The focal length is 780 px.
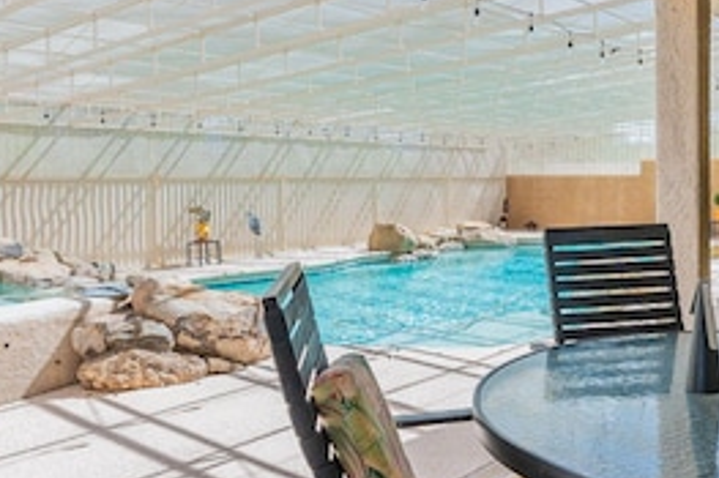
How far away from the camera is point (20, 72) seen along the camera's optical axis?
40.5ft

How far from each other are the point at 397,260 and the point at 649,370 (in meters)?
13.0

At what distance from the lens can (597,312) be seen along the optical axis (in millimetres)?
2632

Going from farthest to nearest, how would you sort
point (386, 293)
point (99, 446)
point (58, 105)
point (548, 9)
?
point (58, 105), point (386, 293), point (548, 9), point (99, 446)

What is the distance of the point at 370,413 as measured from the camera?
141 cm

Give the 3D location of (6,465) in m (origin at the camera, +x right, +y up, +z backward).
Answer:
(-1.37, -0.90, -3.59)

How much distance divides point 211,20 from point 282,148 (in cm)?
784

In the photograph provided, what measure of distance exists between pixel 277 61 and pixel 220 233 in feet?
17.8

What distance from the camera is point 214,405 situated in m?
4.35

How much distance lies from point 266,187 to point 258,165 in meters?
0.48

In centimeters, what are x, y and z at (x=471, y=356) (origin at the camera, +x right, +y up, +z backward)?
(79, -78, -531)

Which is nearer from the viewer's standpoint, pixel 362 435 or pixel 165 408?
pixel 362 435

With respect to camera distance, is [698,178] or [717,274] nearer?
[698,178]

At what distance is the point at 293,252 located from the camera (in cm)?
1643

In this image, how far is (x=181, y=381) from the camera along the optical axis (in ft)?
16.1

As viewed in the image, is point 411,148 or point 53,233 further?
point 411,148

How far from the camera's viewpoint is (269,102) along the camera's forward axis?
14260 millimetres

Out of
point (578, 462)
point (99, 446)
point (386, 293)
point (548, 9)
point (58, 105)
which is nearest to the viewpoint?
point (578, 462)

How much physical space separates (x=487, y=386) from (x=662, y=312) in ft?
3.46

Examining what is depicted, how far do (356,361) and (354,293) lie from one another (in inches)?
384

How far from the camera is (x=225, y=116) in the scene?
16.0 m

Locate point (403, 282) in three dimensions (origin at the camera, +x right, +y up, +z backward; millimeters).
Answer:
(763, -656, -12413)

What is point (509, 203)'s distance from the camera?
21.2m
